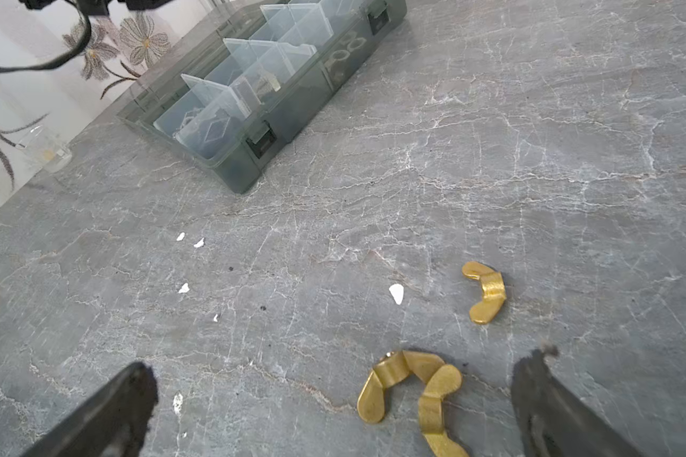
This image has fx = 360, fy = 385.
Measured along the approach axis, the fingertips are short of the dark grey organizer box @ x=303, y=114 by 29.7 centimeters.
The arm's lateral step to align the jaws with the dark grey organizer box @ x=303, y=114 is 2.5 centimeters left.
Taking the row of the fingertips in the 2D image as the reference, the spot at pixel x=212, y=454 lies below it.
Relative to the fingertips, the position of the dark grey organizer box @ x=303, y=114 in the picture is higher.
